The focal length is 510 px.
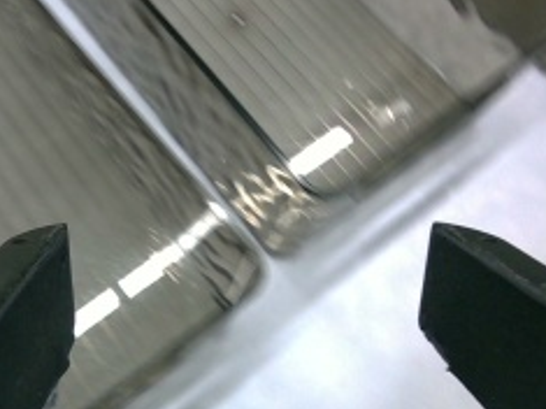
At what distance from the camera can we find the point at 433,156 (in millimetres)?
284

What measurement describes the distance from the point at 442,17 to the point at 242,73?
134 millimetres

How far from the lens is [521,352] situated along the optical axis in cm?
7.9

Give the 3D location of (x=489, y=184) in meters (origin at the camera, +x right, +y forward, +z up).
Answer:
(0.113, 0.283, 0.010)

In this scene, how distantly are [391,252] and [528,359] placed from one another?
18.1cm

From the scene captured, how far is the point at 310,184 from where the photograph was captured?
0.262 metres

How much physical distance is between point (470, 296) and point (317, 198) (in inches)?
6.79

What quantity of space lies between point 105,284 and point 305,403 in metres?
0.103

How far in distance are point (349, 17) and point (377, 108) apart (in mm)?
65

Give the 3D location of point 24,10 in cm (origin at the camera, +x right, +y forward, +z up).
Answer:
(-14.1, 27.3, 11.1)

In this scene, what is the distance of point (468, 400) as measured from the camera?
235 millimetres

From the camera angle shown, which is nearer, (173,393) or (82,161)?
(173,393)

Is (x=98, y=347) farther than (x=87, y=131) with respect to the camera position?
No

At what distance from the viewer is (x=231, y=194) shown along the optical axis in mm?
253

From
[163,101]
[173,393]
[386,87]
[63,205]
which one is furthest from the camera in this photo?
[386,87]

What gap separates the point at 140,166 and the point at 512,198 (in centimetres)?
19.5

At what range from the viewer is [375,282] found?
24.9 cm

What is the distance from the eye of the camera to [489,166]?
288 millimetres

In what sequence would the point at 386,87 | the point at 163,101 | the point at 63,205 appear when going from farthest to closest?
1. the point at 386,87
2. the point at 163,101
3. the point at 63,205

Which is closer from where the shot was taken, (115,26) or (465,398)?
(465,398)

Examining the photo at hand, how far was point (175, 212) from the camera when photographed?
9.59 inches

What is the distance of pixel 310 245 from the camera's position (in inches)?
9.86

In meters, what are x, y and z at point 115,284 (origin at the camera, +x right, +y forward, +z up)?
(-0.073, 0.224, -0.037)
